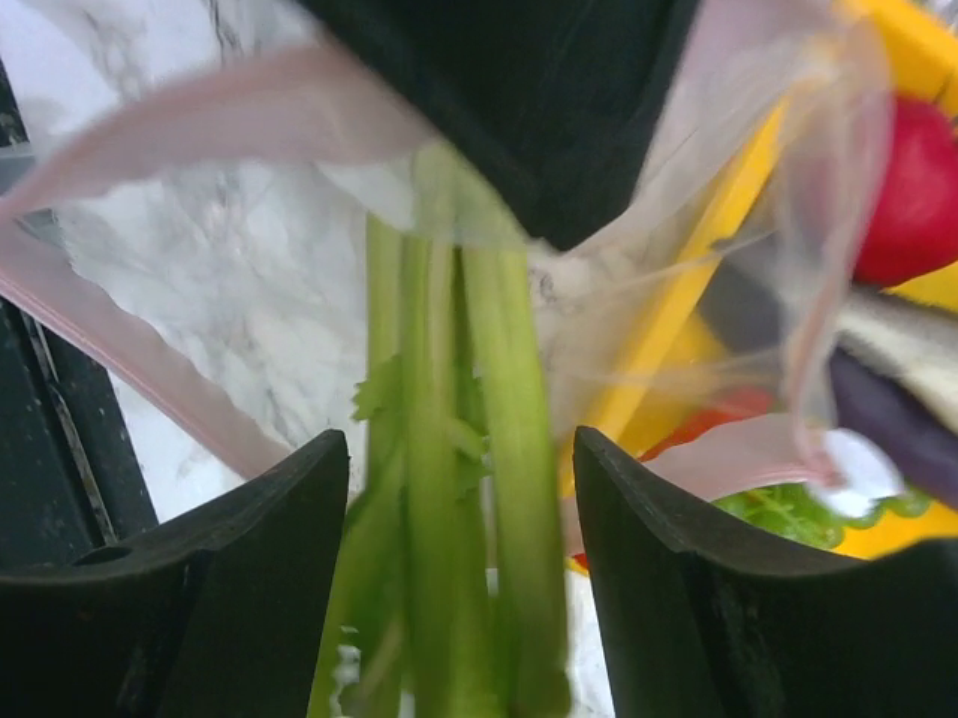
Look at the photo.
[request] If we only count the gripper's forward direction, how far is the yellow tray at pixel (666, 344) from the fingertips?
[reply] About 6.5 cm
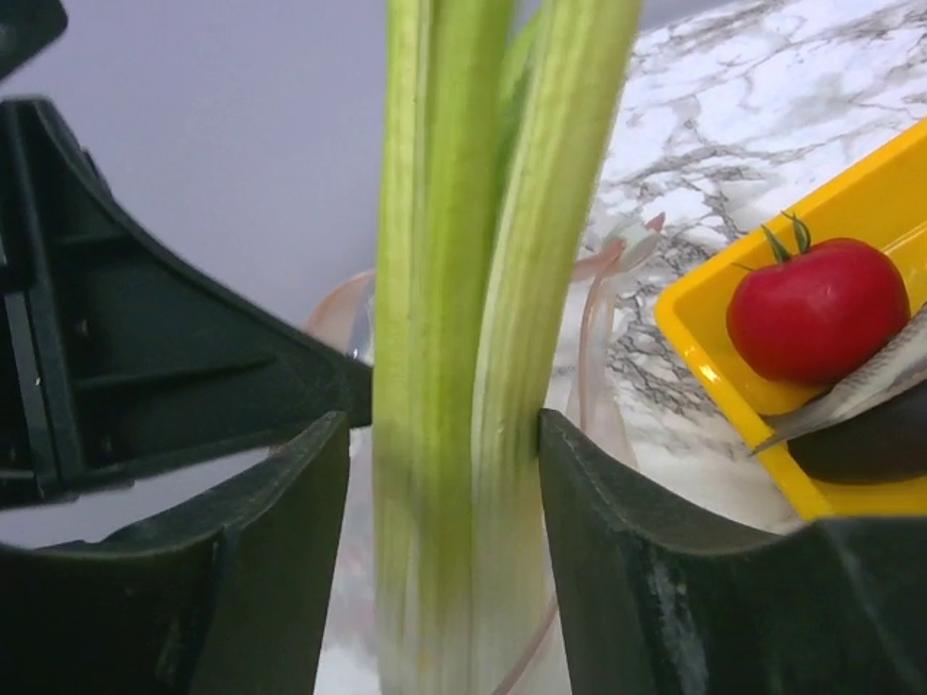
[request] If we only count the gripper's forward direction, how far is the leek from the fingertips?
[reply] About 3.3 cm
